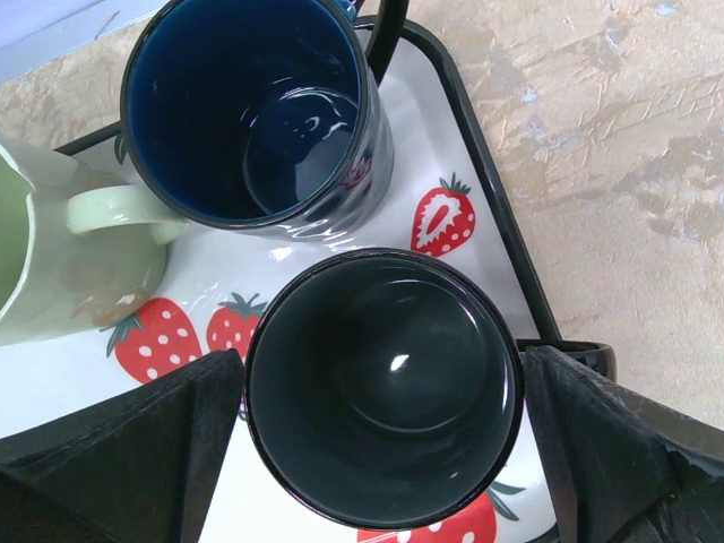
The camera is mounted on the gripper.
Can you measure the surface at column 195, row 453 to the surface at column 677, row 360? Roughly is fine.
about 211 mm
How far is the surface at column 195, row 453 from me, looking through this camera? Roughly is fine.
about 120 mm
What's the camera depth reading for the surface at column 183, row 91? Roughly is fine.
about 196 mm
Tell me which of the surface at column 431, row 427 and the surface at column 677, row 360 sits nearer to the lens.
the surface at column 431, row 427
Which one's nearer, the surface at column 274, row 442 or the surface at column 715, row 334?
the surface at column 274, row 442
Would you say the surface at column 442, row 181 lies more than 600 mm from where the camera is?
no
